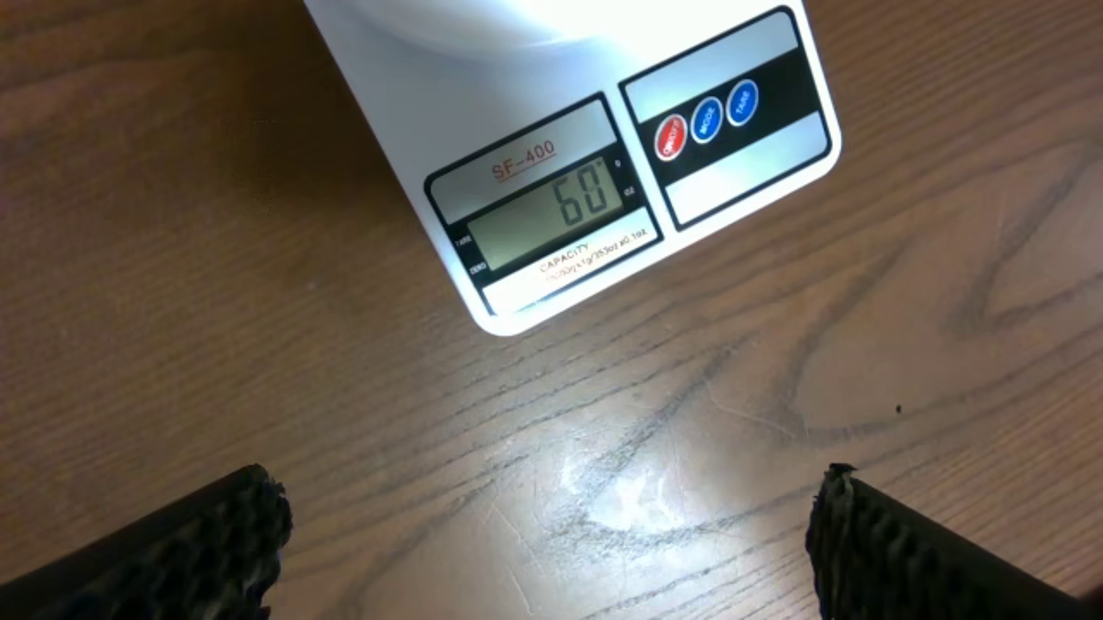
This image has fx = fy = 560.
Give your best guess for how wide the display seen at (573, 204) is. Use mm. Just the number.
18
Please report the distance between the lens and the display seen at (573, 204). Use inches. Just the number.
7.5
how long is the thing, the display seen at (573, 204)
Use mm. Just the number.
50
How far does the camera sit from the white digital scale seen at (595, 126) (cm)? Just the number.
18.7
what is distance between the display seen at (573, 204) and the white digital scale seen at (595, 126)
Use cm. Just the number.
2.7
